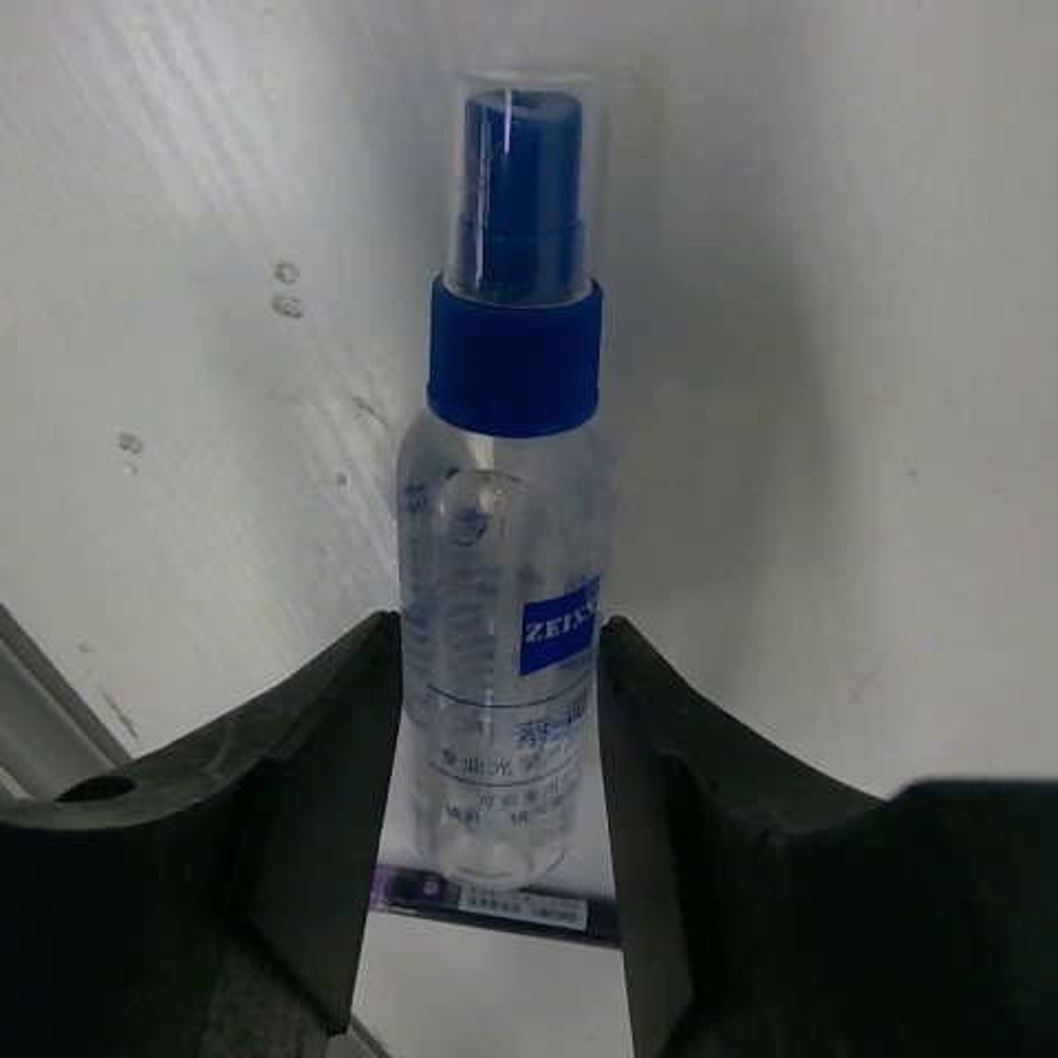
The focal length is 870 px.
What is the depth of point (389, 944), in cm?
22.0
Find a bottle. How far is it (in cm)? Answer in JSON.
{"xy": [503, 461], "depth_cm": 11.1}
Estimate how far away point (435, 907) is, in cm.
19.8
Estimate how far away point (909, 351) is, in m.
0.125
